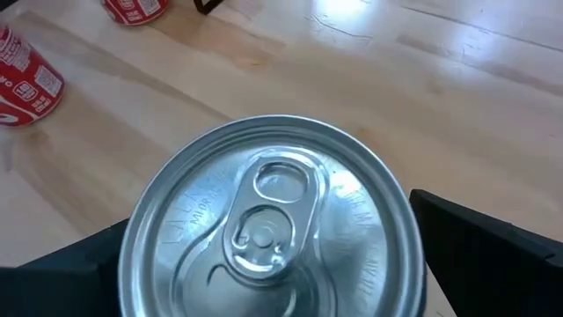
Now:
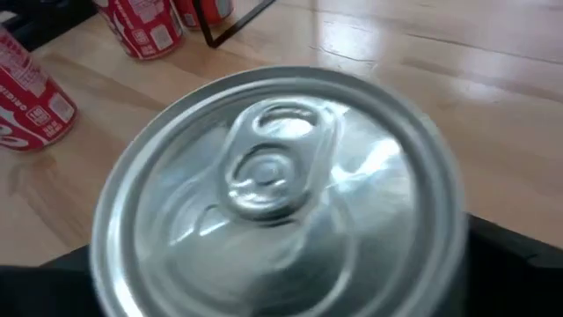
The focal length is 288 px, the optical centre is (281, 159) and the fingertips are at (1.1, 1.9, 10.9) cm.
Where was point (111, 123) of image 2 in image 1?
[101, 97]
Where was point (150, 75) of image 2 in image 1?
[138, 43]
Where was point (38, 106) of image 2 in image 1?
[24, 82]
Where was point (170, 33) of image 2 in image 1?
out of view
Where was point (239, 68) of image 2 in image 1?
[232, 39]
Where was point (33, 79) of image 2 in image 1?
[16, 53]
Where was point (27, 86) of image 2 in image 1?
[10, 61]
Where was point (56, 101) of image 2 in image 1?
[42, 75]
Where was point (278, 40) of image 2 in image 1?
[271, 7]
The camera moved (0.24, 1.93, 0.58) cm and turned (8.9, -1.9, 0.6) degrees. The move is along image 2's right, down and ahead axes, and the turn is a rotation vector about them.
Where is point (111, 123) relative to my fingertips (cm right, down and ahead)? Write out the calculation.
Match in image 1: (101, 97)
Lens distortion: small
Without the rotation = (101, 97) rotated by (-8.9, 1.9, -0.6) degrees = (117, 145)
Parallax in y = 145 - 123 = 22 px
Pixels from centre = 145 - 159 = -14 px
Depth = (focal length * move down - pixels from centre * move ahead) / parallax = (288 * 1.93 - (-14) * 0.58) / 22 = (555.84 - (-8.12)) / 22 = 563.96 / 22 = 25.6 cm
Right of the camera ~ -15.3 cm
Down from the camera ~ -3.2 cm
From the fingertips = (right, down, depth) - fingertips = (-15.3, -3.2, 25.6) - (1.1, 1.9, 10.9) = (-16.4, -5.1, 14.7) cm
Between the fingers? no
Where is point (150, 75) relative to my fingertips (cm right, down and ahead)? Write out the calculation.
Match in image 1: (138, 43)
Lens distortion: small
Without the rotation = (138, 43) rotated by (-8.9, 1.9, -0.6) degrees = (155, 95)
Parallax in y = 95 - 75 = 20 px
Pixels from centre = 95 - 159 = -64 px
Depth = (focal length * move down - pixels from centre * move ahead) / parallax = (288 * 1.93 - (-64) * 0.58) / 20 = (555.84 - (-37.12)) / 20 = 592.96 / 20 = 29.6 cm
Right of the camera ~ -13.6 cm
Down from the camera ~ -8.7 cm
From the fingertips = (right, down, depth) - fingertips = (-13.6, -8.7, 29.6) - (1.1, 1.9, 10.9) = (-14.7, -10.6, 18.7) cm
Between the fingers? no
